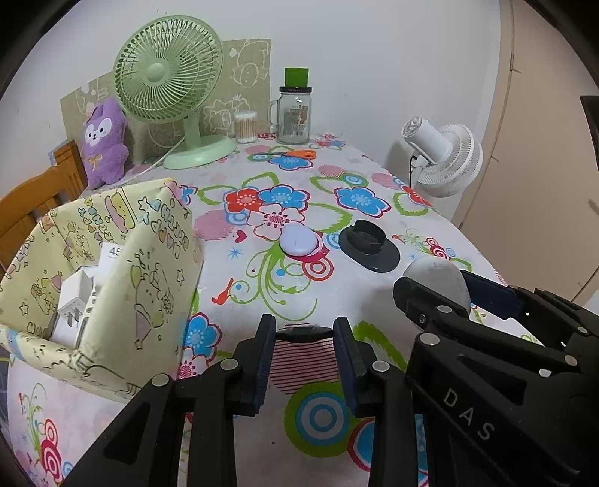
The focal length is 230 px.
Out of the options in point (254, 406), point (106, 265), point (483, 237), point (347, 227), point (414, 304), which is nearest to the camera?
point (254, 406)

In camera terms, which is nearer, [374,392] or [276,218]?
[374,392]

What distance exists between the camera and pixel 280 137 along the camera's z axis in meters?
0.470

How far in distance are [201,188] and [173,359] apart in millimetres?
282

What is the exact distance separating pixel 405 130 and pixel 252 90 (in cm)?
47.3

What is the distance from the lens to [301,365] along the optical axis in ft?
0.516

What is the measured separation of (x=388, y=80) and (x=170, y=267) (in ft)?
2.607

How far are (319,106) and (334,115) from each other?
5.9cm

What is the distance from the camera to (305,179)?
35.5cm

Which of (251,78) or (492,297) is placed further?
(251,78)

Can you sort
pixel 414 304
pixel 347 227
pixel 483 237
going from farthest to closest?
pixel 483 237 → pixel 347 227 → pixel 414 304

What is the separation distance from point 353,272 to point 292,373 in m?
0.115

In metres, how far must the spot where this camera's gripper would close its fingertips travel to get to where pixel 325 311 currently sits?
0.063

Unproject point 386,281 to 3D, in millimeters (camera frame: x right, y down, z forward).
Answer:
(83, 19, 215)

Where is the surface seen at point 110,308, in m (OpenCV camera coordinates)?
(-0.088, 0.022, 0.078)

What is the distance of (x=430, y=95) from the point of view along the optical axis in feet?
1.942

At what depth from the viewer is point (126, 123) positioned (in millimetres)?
361

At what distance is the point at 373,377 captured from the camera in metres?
0.069

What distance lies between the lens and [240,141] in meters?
0.492

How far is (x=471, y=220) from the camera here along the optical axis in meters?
1.008

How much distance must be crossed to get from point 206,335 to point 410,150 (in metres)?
0.923

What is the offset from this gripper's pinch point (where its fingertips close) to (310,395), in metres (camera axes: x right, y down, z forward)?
(0.007, 0.058, 0.011)

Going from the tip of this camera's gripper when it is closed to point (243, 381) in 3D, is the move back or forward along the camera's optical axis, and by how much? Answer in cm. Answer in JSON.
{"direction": "back", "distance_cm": 6.1}

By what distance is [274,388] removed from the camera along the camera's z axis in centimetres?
14.4

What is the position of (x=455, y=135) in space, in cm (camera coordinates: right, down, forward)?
(50.3, -41.5, 54.7)

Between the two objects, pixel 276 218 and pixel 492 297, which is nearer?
pixel 492 297

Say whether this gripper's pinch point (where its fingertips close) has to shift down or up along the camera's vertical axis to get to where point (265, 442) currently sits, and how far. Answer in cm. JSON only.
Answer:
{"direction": "down", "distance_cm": 8.4}
